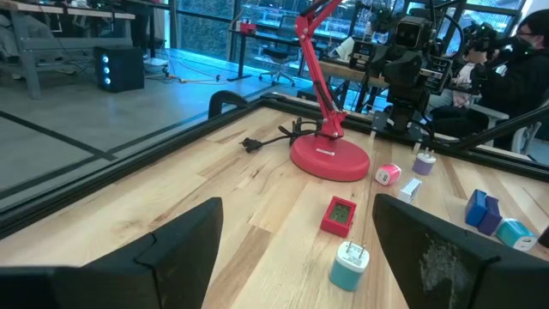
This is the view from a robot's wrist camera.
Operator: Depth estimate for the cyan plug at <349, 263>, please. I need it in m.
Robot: 0.26
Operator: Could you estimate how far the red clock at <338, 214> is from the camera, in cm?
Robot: 37
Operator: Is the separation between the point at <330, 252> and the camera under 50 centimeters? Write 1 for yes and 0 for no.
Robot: 1
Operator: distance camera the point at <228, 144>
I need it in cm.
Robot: 53
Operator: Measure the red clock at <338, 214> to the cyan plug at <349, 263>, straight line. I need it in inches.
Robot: 4
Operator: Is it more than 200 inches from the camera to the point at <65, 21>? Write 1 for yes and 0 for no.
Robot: 0
